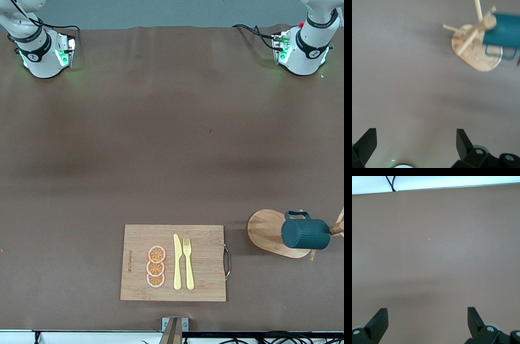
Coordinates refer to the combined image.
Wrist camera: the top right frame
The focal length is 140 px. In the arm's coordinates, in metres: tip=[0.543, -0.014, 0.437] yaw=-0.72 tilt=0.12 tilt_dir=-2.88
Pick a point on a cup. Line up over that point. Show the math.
Cup: pixel (511, 31)
Where the gripper would land: (429, 81)
Offset right in the image ≈ 0.201 m
Offset up in the image ≈ 0.153 m
Image right, in the arm's axes = (cos(yaw), sin(yaw)) = (cos(-0.72), sin(-0.72)) = (0.752, -0.659)
Image up, in the arm's axes = (-sin(yaw), cos(yaw)) = (0.659, 0.752)
Move = offset right * image right + offset up * image up = 0.201 * (0.752, -0.659) + 0.153 * (0.659, 0.752) = (0.252, -0.017) m
Goal = tip + move = (0.543, -0.014) + (0.252, -0.017) = (0.795, -0.031) m
Length of the move = sqrt(0.252^2 + (-0.017)^2) = 0.253 m
Lined up before moving (within 0.02 m)? 0.253 >= 0.02, so no
